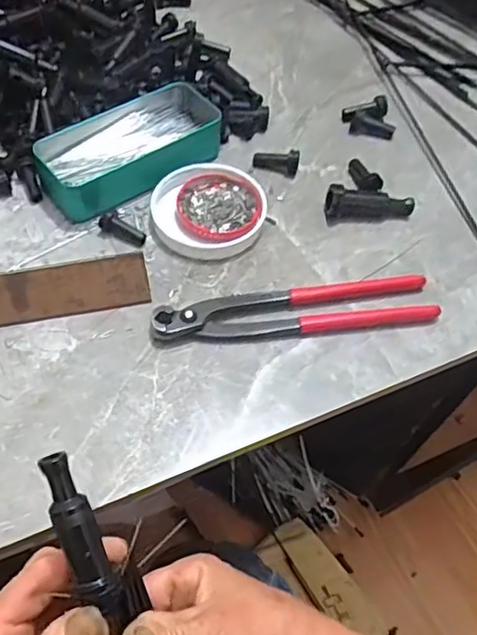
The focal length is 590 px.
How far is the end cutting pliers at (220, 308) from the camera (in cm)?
41.4
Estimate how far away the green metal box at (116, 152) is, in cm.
49.6
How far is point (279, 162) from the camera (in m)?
0.487
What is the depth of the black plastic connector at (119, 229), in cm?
45.9
